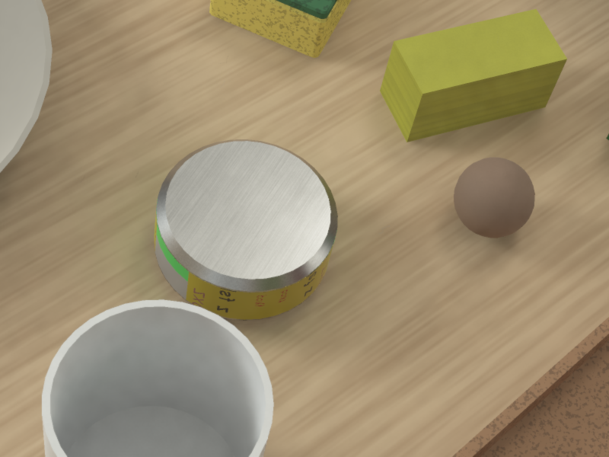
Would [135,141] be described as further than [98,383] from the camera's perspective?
Yes

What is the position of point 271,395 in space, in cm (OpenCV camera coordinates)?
(-1.2, 6.3, 50.2)

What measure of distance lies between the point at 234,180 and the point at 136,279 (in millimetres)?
66

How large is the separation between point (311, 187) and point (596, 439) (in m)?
0.176

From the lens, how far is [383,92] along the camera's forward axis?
0.707 m

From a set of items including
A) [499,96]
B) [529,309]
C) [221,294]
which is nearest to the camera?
[221,294]

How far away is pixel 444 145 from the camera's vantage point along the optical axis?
697mm

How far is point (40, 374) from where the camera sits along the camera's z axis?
59.6 centimetres

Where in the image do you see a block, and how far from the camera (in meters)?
(471, 74), 0.672 meters

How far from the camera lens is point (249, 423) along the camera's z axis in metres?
0.542

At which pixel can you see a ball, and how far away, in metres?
(494, 197), 0.638 metres

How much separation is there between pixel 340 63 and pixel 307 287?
0.154m

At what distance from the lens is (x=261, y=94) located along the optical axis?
699 mm

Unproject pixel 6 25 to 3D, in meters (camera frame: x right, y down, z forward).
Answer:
(-0.151, -0.103, 0.674)

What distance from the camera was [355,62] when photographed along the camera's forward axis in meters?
0.720

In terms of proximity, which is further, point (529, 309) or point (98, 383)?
point (529, 309)

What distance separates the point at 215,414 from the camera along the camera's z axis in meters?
0.576

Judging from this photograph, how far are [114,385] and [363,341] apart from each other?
12.6 cm

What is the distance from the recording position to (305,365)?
0.616 m
